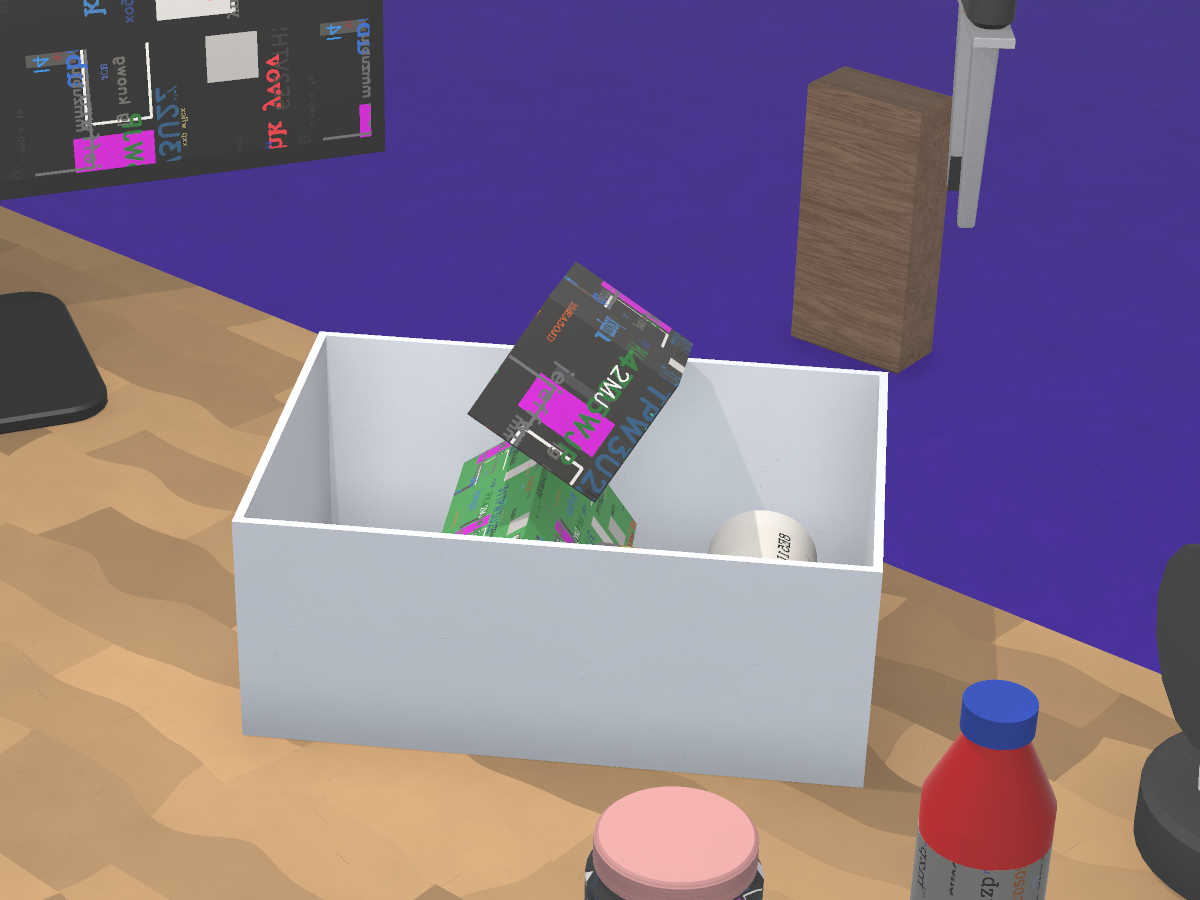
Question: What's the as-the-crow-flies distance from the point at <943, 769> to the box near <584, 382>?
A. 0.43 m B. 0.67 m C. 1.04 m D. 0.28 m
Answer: D

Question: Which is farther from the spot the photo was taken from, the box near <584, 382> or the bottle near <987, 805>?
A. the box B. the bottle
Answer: A

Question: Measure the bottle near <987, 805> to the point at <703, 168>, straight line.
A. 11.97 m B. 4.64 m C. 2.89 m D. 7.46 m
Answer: C

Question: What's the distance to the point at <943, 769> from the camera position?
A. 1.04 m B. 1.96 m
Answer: A

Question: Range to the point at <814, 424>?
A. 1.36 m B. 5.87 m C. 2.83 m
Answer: A

